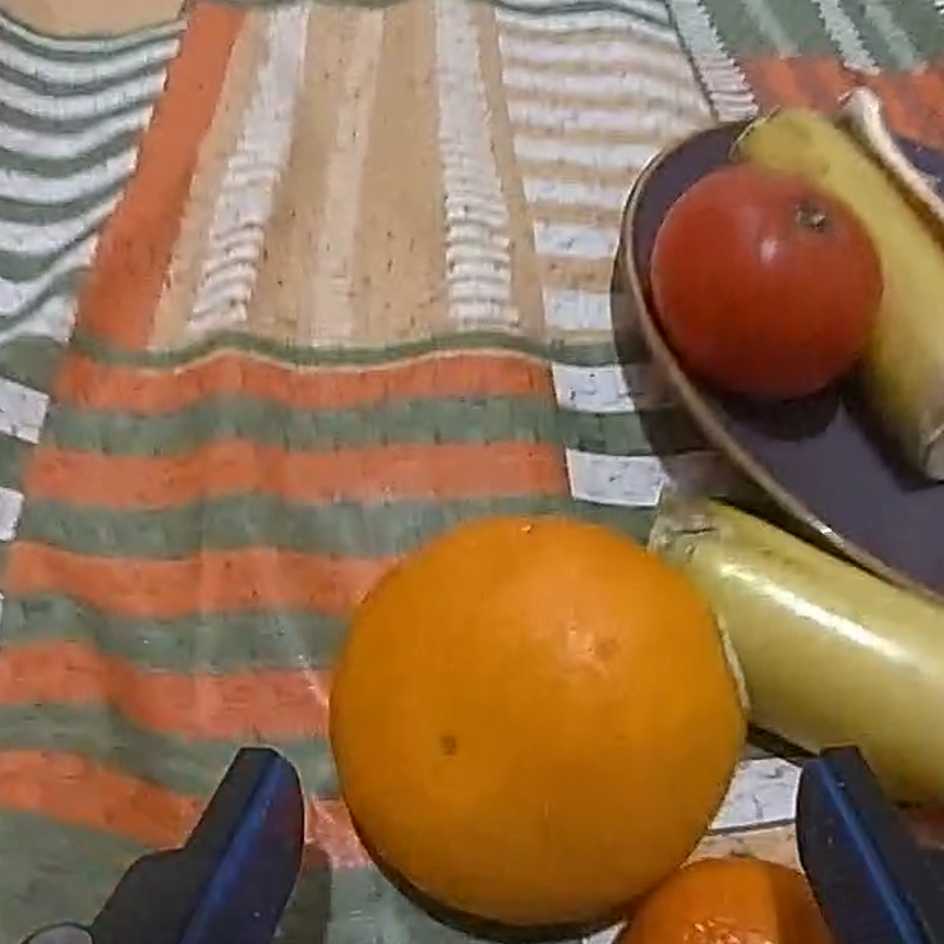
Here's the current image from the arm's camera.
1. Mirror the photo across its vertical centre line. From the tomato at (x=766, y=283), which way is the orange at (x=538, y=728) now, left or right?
Right
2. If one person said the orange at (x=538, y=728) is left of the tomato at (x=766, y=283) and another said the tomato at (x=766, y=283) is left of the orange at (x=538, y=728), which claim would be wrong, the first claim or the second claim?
The second claim
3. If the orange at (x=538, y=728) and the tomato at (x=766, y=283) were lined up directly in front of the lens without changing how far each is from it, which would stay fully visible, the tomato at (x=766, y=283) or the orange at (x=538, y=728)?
The orange
